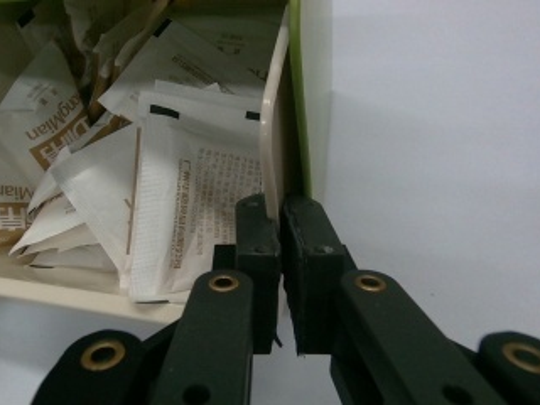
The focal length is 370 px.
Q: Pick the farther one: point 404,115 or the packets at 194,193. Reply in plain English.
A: That would be point 404,115.
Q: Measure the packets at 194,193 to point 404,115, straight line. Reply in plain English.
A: Approximately 160 millimeters.
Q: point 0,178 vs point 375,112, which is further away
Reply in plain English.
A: Probably point 375,112.
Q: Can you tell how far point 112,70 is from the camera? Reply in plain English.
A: Its depth is about 163 millimeters.
